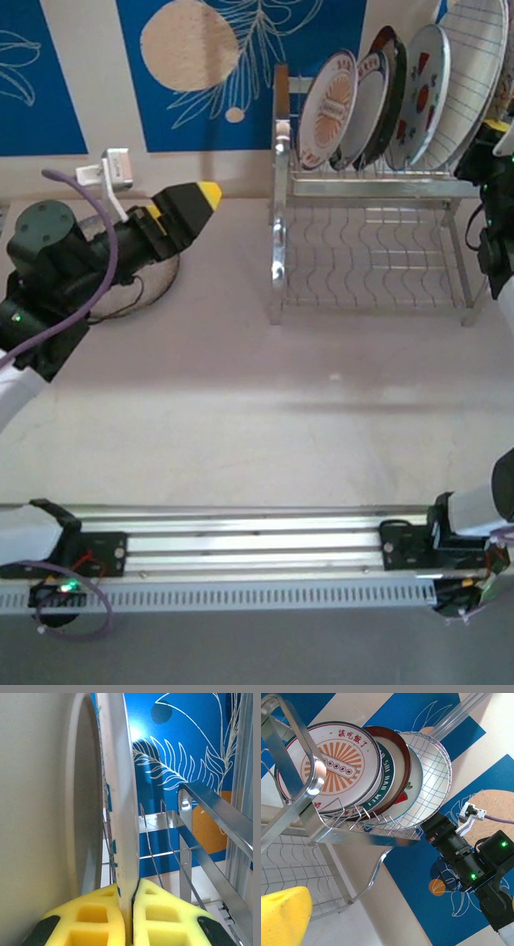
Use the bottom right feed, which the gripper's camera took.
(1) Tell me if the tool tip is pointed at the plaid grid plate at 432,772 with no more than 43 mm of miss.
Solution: No
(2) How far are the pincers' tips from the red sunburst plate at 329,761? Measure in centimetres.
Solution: It's 32.8 cm.
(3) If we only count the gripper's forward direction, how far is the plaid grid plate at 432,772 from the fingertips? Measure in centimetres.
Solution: 42.2 cm.
